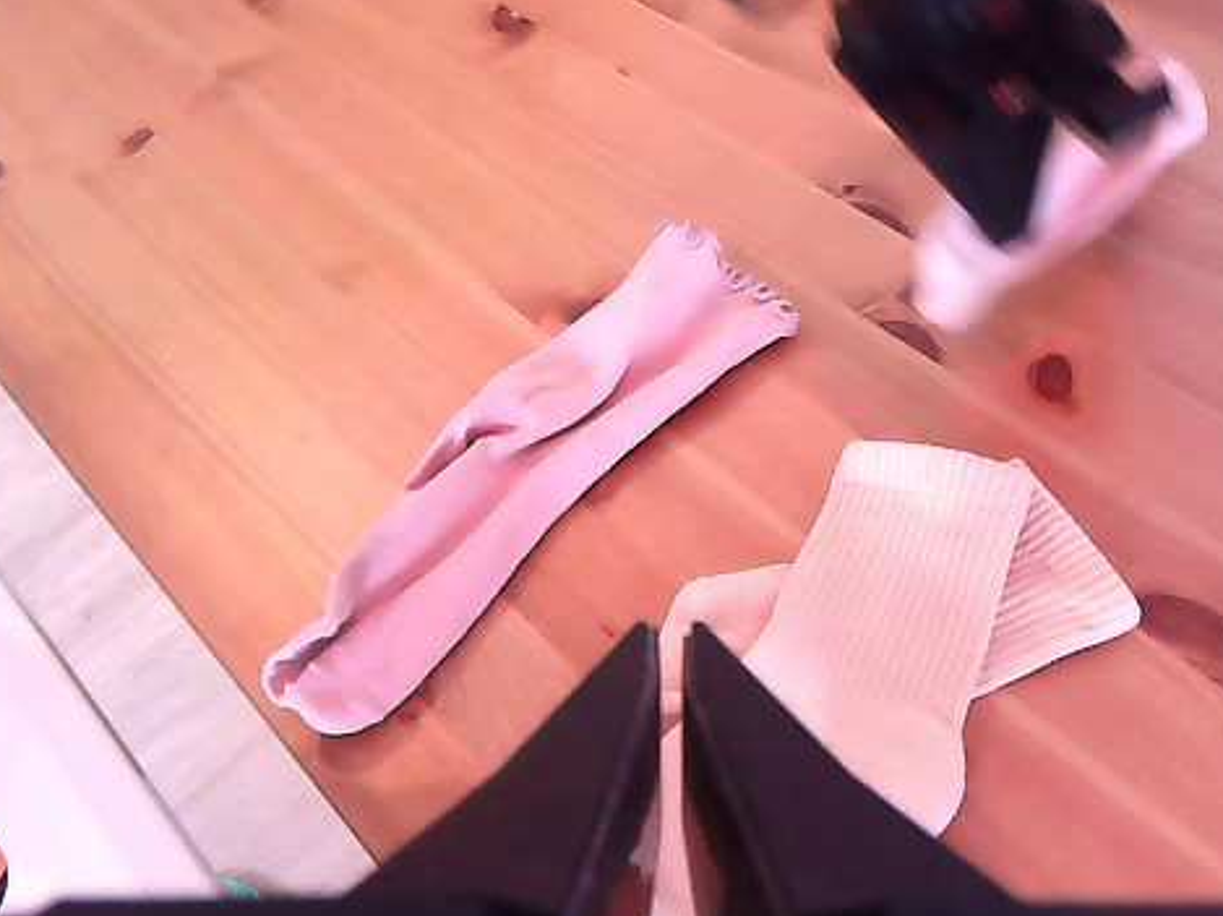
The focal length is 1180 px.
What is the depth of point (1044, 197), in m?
0.331
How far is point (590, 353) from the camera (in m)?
0.486
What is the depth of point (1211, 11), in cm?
57.2
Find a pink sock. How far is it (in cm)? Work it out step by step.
Position in the image: (548, 426)
Edge pixels: (278, 700), (731, 272)
Span in the image = √((731 − 278)² + (700 − 272)²) = 623 px
Real span ≈ 24.1 cm
Depth = focal length × real span / span in the image = 1180 × 24.1 / 623 = 45.6 cm
